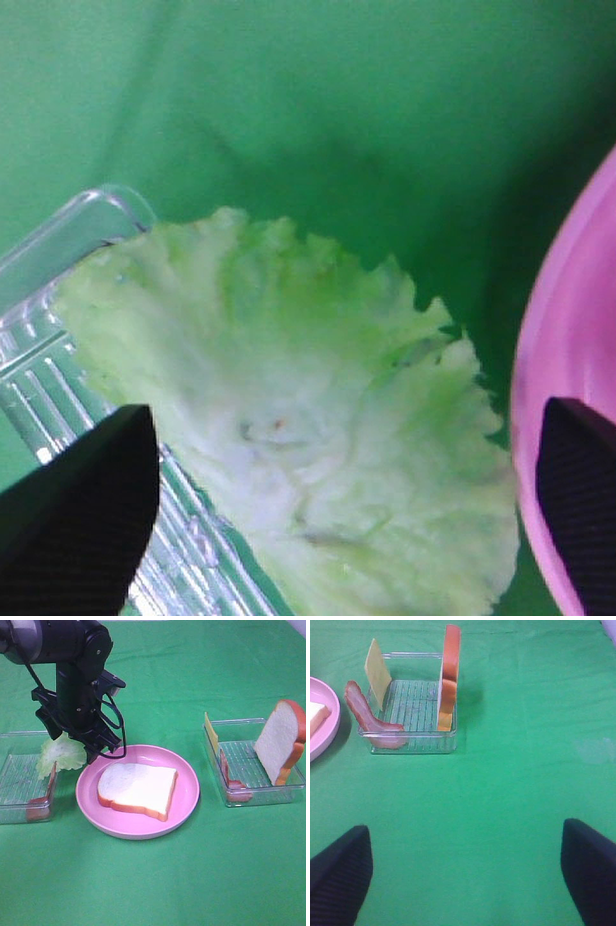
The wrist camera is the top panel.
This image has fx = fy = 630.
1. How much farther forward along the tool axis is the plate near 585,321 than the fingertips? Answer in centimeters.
2.4 cm
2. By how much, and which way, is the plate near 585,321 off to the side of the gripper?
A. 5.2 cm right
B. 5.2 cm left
A
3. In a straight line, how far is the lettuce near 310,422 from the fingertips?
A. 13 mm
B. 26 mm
A
